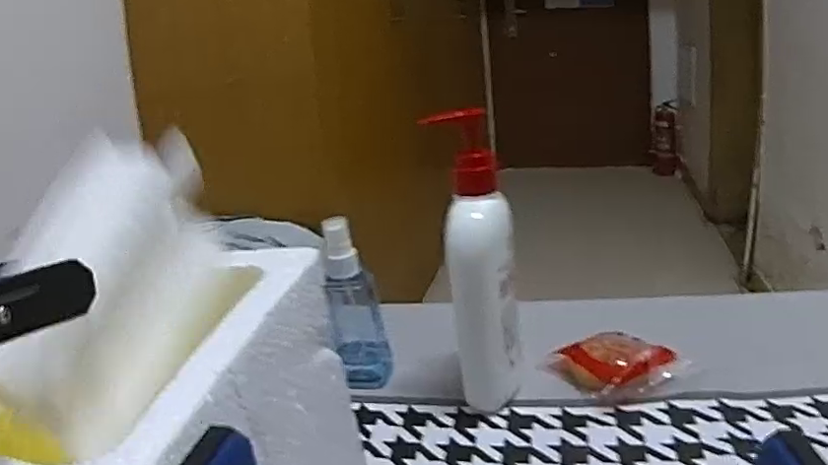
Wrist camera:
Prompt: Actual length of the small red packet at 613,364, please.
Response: 8.2 cm

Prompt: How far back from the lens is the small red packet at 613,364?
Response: 40.9 cm

